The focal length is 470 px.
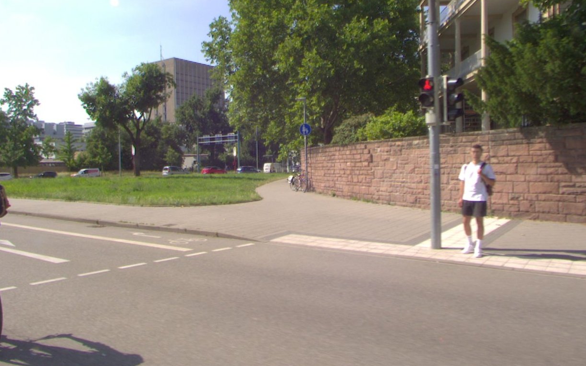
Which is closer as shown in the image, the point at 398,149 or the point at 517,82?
the point at 517,82

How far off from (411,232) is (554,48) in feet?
15.9

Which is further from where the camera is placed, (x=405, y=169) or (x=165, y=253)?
(x=405, y=169)

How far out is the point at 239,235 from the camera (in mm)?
10961

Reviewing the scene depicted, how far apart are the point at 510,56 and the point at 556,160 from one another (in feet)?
9.01

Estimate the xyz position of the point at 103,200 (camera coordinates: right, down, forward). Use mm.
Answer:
(-7953, 687, 19474)

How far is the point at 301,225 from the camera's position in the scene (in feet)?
40.4

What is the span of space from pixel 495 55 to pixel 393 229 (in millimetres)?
4681

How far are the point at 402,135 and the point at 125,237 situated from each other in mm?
10627

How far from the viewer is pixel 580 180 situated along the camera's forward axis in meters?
11.6

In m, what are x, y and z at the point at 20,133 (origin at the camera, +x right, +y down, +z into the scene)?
(-44.56, -7.72, 75.18)

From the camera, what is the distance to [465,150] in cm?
1390

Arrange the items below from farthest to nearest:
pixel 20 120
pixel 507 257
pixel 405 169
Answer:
pixel 20 120 > pixel 405 169 > pixel 507 257

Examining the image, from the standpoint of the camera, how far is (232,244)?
32.8 feet

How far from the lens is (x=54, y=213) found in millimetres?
16096

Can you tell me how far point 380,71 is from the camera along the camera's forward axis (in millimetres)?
30120

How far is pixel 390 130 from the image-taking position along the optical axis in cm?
1760

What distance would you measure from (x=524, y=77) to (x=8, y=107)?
281 ft

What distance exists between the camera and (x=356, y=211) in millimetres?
15055

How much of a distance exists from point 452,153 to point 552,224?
3.47 meters

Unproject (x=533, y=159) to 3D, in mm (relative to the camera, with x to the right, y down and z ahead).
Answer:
(6155, -587, 12327)

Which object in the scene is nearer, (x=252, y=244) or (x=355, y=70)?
(x=252, y=244)

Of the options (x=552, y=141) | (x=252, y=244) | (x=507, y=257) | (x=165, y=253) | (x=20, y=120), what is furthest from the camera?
(x=20, y=120)
